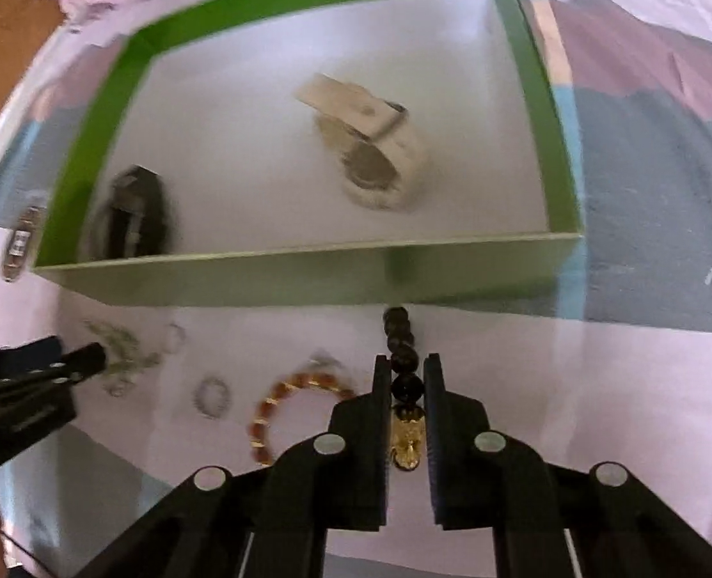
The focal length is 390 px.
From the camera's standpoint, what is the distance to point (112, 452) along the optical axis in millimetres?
210

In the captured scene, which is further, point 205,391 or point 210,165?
point 210,165

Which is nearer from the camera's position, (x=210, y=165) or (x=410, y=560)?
(x=410, y=560)

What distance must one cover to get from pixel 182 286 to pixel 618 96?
28.5 cm

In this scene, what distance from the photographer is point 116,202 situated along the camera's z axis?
237 millimetres

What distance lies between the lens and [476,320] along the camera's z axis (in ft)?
0.599

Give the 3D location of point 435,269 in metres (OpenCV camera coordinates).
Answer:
(0.030, -0.007, 0.145)

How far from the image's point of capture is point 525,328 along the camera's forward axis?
0.176 meters

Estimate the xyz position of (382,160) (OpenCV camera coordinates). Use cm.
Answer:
(1.3, -6.8, 20.1)

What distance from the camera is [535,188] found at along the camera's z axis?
0.192 m

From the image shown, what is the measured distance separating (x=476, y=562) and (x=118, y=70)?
1.268 feet

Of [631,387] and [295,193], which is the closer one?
[631,387]

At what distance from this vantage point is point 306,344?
0.656ft

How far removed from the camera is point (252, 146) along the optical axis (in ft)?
0.817

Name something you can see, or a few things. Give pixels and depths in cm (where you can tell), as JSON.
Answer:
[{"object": "green box", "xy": [312, 277], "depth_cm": 16.0}, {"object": "dark bead bracelet", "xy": [402, 348]}]

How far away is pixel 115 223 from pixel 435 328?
230 mm

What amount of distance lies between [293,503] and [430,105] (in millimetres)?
230

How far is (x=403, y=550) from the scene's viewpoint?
15.8 centimetres
